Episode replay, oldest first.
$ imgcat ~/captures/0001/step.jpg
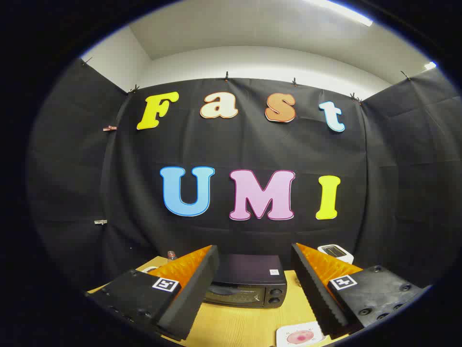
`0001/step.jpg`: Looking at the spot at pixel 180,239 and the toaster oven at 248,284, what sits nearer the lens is the toaster oven at 248,284.
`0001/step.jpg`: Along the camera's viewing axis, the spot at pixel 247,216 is 774 millimeters out.
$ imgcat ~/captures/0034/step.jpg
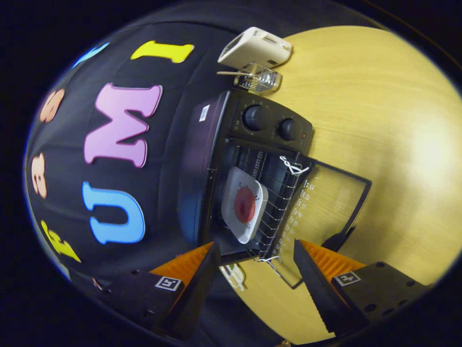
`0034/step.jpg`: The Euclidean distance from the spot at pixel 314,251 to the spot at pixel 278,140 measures 171 millimeters.
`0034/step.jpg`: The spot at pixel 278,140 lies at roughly 212 millimeters from the camera.
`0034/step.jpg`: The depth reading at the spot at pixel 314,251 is 101 millimeters.
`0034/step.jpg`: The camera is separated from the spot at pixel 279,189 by 258 millimeters.
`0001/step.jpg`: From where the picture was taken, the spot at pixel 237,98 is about 868 millimeters away.
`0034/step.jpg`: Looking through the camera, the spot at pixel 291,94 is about 316 millimeters away.
